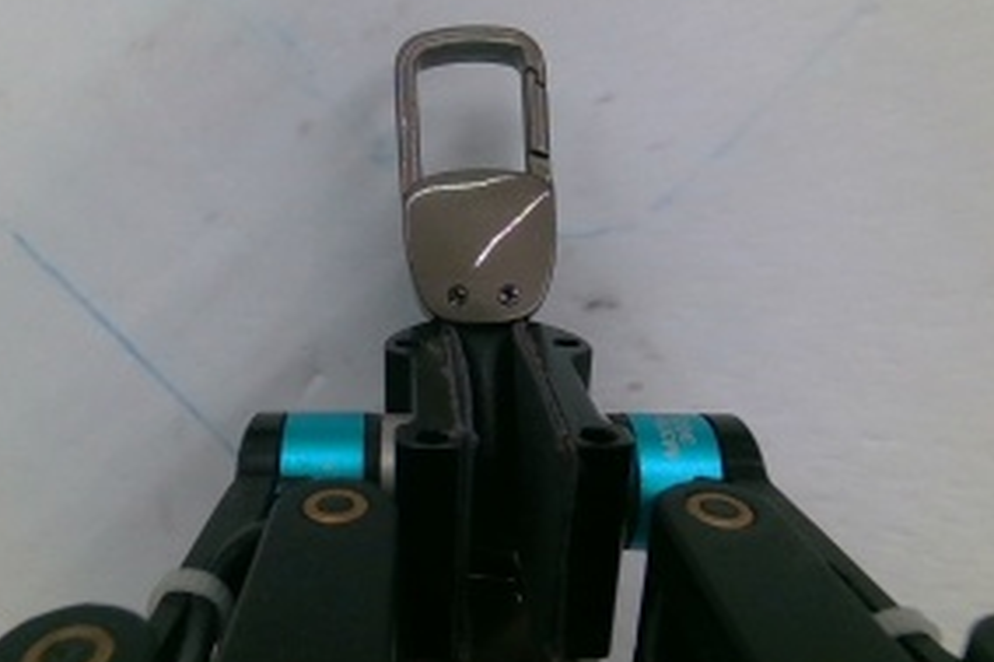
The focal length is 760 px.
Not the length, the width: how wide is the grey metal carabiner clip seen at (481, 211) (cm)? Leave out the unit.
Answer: 1.7
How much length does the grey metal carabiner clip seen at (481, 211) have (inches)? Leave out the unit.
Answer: 1.4
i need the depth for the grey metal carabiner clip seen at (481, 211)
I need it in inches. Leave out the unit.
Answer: 3.3
